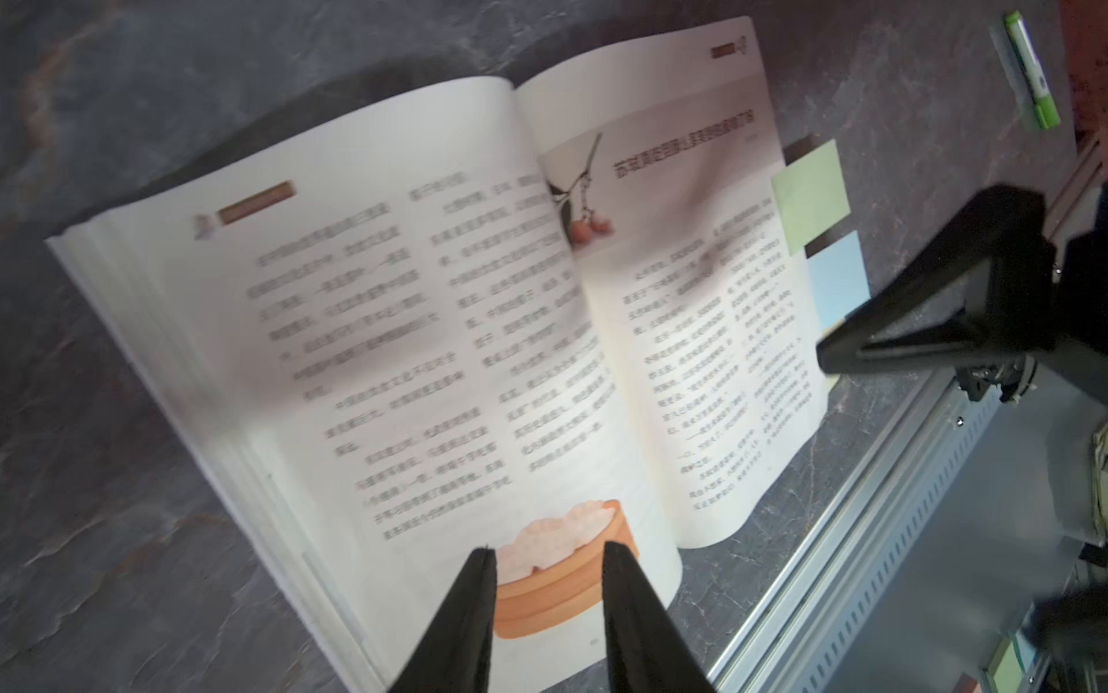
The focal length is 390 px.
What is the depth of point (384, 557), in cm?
18.1
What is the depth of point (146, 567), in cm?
14.9
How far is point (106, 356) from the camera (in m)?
0.139
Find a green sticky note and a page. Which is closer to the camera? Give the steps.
Green sticky note: at (809, 189), depth ≈ 27.6 cm
Page: at (359, 272), depth ≈ 15.8 cm
Compare the depths: 15.8 < 27.6
Closer: page
